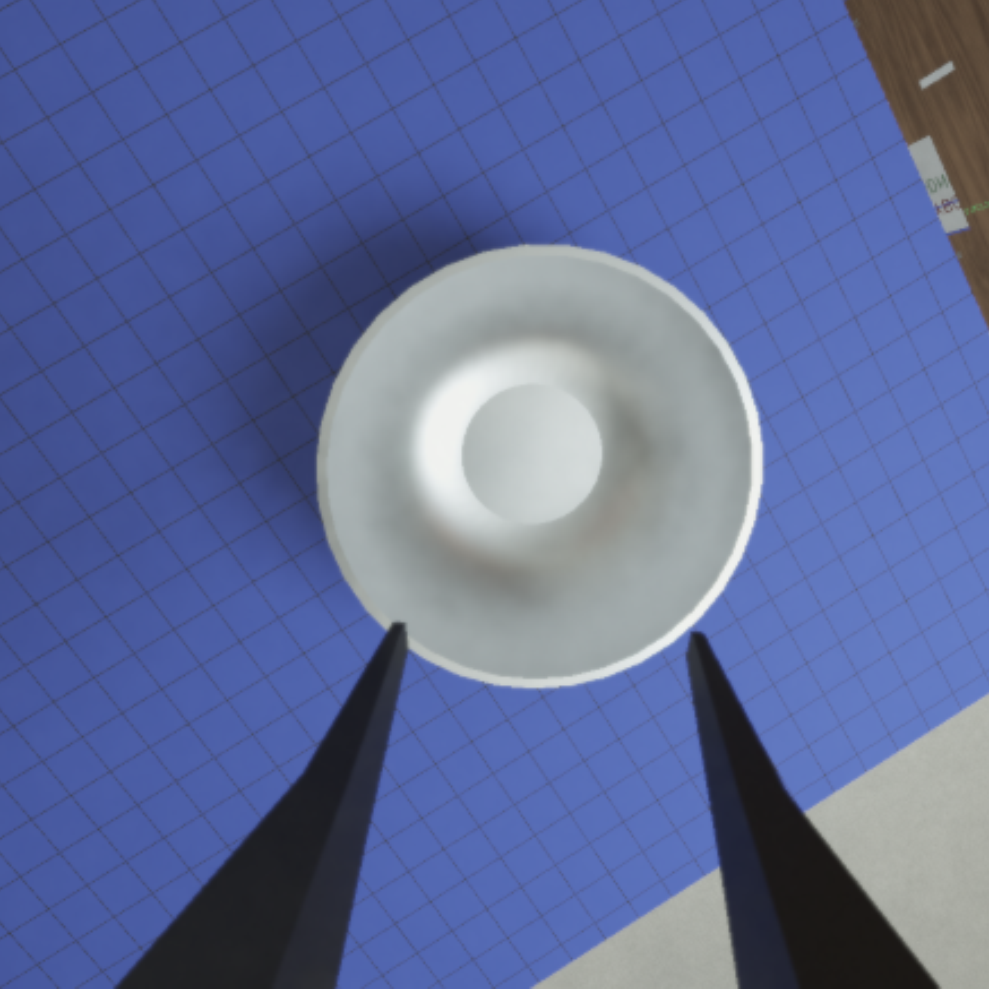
to get to the spot at 3,729, which way does the gripper go and how far on each axis
Reply in plain English.

To touch the spot at 3,729, the robot must shift its gripper 204 mm left, 106 mm down and 44 mm forward.

In this wrist-cam shot, is the spot at 336,16 on the left or the right side of the fingers? Reply in plain English.

Horizontally, the spot at 336,16 is offset from the gripper to the left.

What's the left-right separation from the fingertips to the bowl near 539,465? Reply in plain English.

The left/right gap between the gripper fingers and the bowl near 539,465 measures 5 mm left.

Determine the axial distance between the fingertips and the bowl near 539,465. Reply in plain English.

To be level with the bowl near 539,465, the gripper must still advance 108 mm.

How far does the hand need to go straight ahead to be even with the spot at 336,16? Reply in plain English.

The forward distance from the fingertips along the tool axis to the spot at 336,16 is 168 mm.

